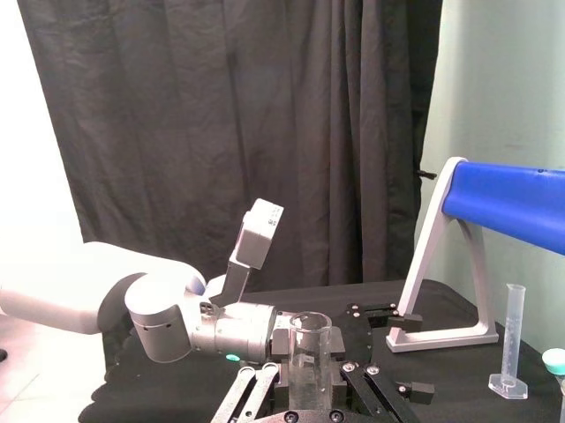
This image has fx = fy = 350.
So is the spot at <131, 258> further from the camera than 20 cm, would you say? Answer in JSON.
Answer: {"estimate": true}
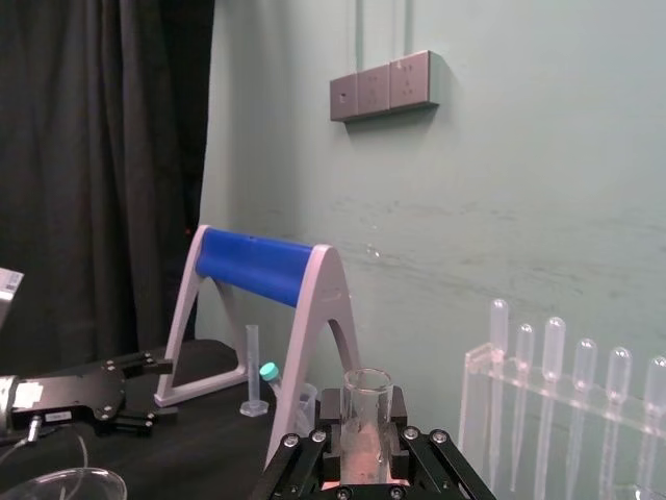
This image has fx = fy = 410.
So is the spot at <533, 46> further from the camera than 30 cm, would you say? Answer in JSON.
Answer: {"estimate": true}
